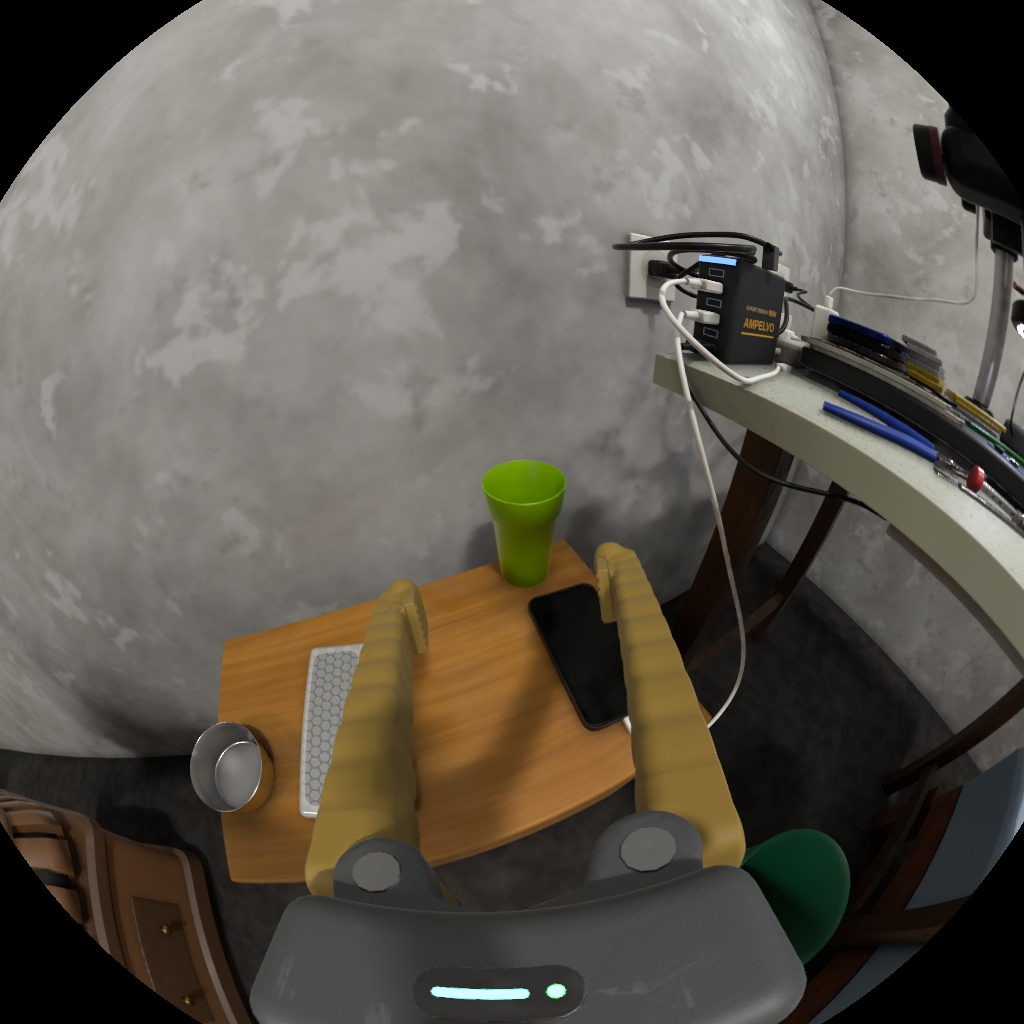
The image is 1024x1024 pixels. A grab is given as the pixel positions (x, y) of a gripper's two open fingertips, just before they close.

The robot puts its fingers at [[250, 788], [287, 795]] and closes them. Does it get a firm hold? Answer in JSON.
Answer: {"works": true}

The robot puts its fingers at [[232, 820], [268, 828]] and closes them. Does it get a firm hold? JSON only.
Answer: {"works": false, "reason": "slips"}

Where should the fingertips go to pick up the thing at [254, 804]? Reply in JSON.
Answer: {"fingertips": [[255, 825], [279, 749]]}

